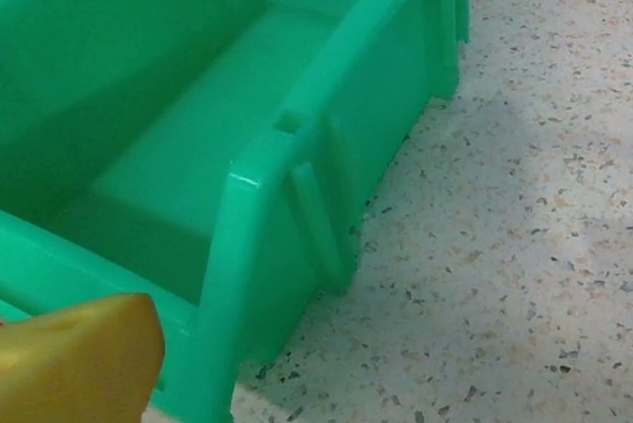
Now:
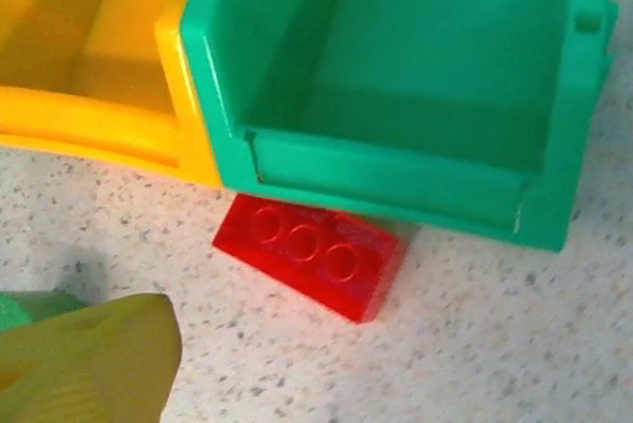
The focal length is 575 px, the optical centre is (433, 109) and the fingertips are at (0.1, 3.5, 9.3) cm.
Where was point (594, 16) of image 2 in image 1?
[299, 115]
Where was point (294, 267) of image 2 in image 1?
out of view
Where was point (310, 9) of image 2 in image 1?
[112, 106]
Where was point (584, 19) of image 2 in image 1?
[289, 118]
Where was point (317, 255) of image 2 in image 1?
out of view
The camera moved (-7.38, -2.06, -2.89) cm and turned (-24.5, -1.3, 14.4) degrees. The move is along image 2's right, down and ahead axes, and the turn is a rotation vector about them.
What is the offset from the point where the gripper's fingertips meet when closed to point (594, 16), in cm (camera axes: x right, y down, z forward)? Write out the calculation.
Match in image 1: (299, 115)
Lens distortion: small
Corrected for the turn = (299, 115) rotated by (24.5, 1.3, -14.4) degrees = (276, -106)
Disparity in x = 276 - 594 = -318 px
Pixels from centre = 276 - 433 = -157 px
Depth = (focal length * move right - pixels from centre * move ahead) / disparity = (575 * (-7.38) - (-157) * (-2.89)) / (-318) = (-4243.5 - 453.73) / (-318) = -4697.23 / (-318) = 14.8 cm
Right of the camera = (x - centre x) * depth / focal length = (594 - 433) * 14.8 / 575 = 4.1 cm
Down from the camera = (y - centre y) * depth / focal length = (16 - 109) * 14.8 / 575 = -2.4 cm
Offset = (right, down, depth) - fingertips = (4.1, -2.4, 14.8) - (0.1, 3.5, 9.3) = (4.0, -5.9, 5.5) cm
Between the fingers? no
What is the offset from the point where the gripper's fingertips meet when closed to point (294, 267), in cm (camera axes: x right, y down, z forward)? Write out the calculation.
Match in image 1: out of view, so can't triangulate
Estimated depth: about 20.3 cm
Right of the camera = (x - centre x) * depth / focal length = (294 - 433) * 20.3 / 575 = -4.9 cm
Down from the camera = (y - centre y) * depth / focal length = (267 - 109) * 20.3 / 575 = 5.6 cm
Offset = (right, down, depth) - fingertips = (-4.9, 5.6, 20.3) - (0.1, 3.5, 9.3) = (-5.0, 2.1, 11.0) cm
Between the fingers? no
